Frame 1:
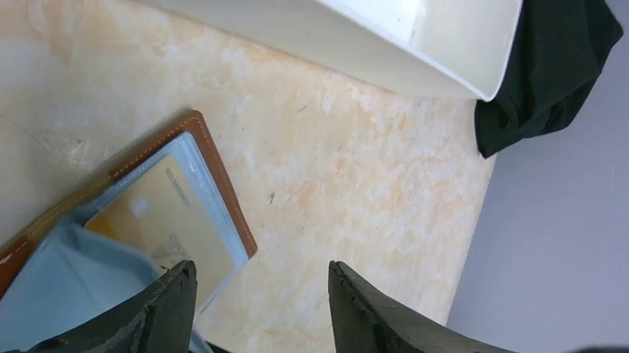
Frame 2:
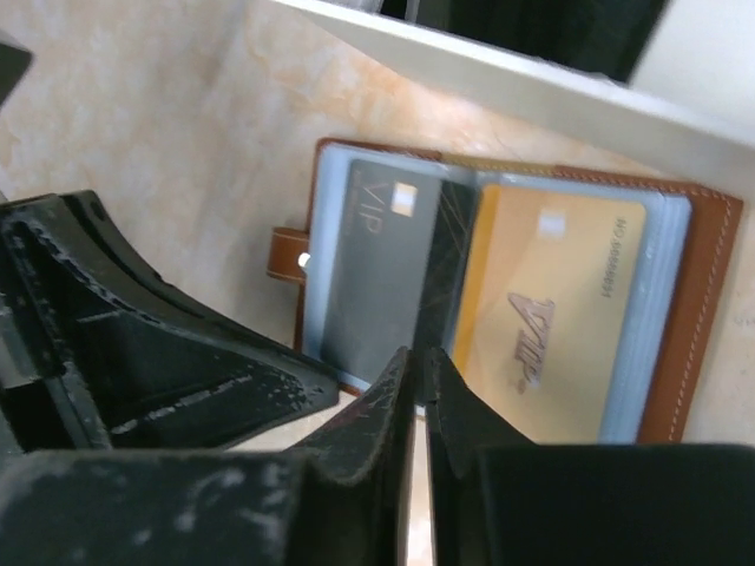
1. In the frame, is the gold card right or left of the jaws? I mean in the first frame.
Left.
